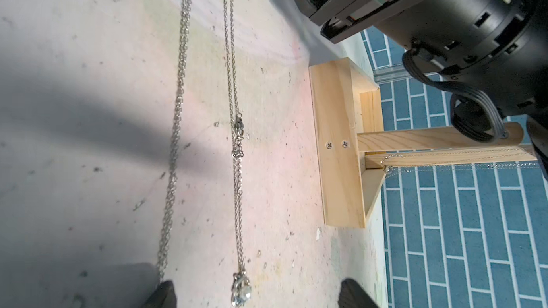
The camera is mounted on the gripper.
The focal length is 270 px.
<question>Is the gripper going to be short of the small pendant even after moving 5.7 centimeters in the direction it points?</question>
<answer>Nope.</answer>
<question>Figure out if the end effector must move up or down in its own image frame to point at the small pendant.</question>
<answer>down</answer>
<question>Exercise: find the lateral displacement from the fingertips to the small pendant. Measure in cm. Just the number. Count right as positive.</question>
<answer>-0.9</answer>
